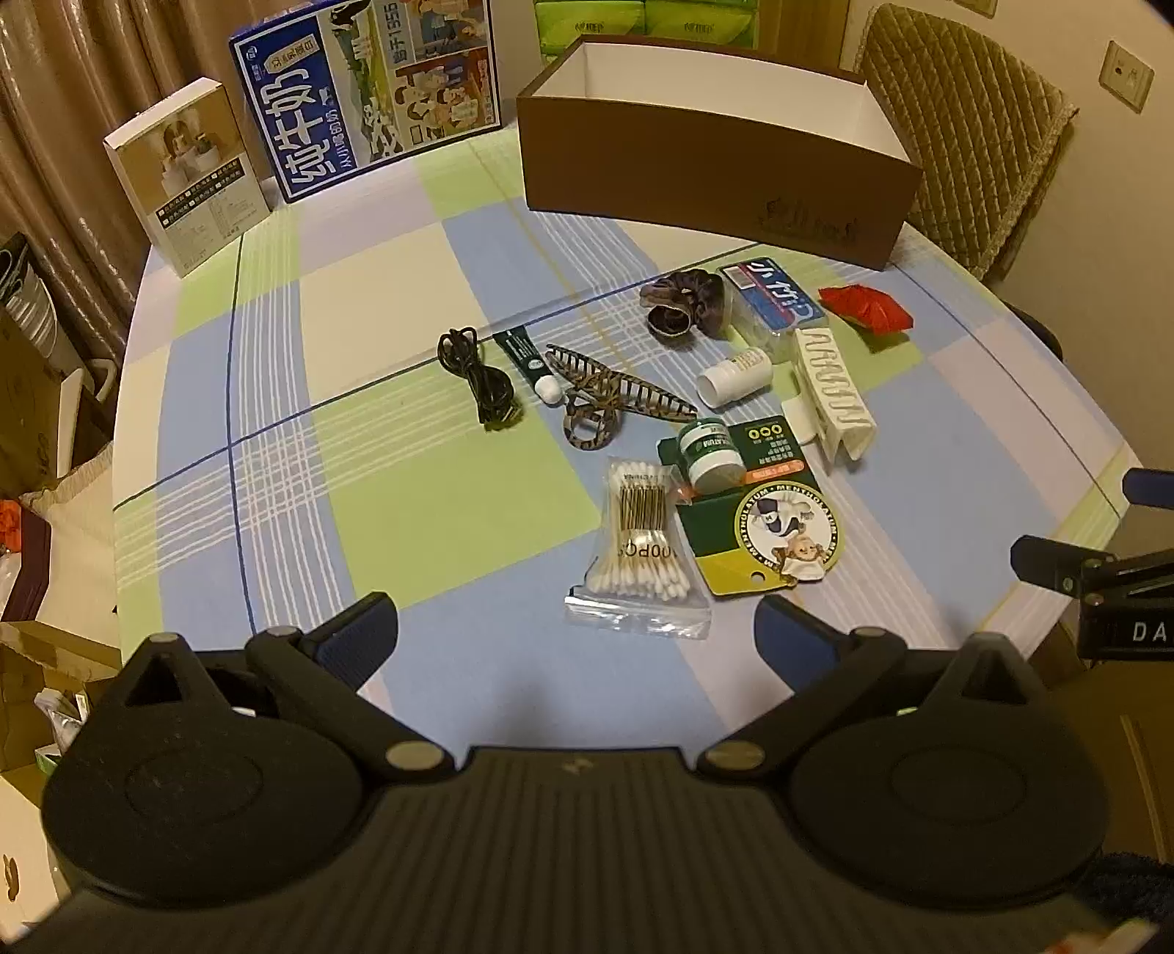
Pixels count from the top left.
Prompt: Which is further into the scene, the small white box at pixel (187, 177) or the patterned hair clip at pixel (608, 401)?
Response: small white box

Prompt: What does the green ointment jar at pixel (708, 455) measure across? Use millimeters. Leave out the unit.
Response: 31

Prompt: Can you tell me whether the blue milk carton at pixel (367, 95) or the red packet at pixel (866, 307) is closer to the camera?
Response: red packet

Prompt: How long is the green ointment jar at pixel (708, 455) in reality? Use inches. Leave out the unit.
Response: 1.7

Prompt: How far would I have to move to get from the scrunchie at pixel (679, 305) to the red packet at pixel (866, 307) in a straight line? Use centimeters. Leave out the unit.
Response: 15.6

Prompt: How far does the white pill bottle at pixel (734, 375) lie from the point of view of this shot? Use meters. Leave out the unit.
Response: 0.338

